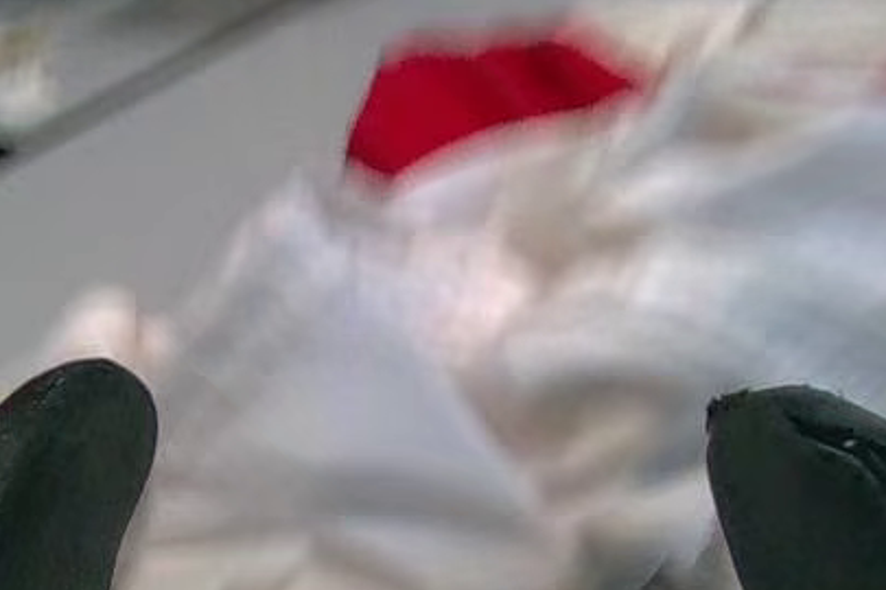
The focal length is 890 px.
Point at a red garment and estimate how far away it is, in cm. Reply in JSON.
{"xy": [436, 95], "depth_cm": 25.3}
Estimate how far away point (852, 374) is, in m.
0.122
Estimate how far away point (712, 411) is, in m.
0.100
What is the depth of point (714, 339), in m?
0.119
